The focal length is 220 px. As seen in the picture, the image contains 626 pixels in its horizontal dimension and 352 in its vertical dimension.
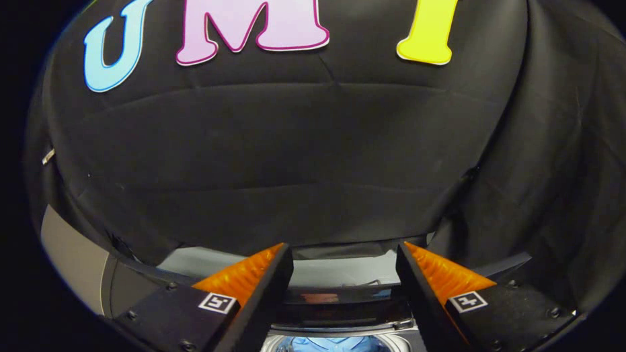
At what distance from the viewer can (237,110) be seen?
0.48 metres

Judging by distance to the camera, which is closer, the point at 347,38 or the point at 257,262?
the point at 257,262

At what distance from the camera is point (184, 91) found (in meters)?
0.43

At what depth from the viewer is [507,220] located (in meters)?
0.49

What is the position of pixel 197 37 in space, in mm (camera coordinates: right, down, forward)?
(-279, -344, 345)

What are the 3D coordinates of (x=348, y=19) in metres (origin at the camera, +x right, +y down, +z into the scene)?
(0.059, -0.373, 0.342)

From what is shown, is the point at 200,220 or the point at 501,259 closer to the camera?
the point at 501,259

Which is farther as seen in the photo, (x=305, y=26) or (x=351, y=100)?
(x=351, y=100)

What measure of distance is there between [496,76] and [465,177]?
1.397 ft

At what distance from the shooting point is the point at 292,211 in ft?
2.36

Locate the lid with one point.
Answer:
(288, 265)

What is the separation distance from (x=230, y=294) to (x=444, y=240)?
0.98 metres

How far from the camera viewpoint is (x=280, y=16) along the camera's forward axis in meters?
0.34

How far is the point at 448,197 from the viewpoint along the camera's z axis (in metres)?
0.72

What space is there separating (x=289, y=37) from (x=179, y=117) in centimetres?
35.1

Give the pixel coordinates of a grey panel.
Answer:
(75, 263)

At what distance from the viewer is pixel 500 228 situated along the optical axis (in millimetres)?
525

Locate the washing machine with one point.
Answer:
(341, 323)

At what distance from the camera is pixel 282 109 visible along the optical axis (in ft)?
1.60

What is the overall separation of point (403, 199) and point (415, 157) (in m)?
0.20
